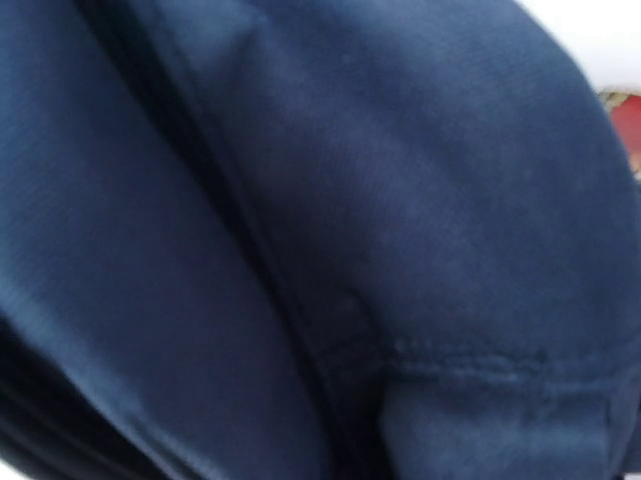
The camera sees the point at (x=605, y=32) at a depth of forty-five centimetres.
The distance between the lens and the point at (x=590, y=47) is forty-seven centimetres.
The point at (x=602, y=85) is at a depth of forty-eight centimetres.
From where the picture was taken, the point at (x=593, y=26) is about forty-five centimetres away.
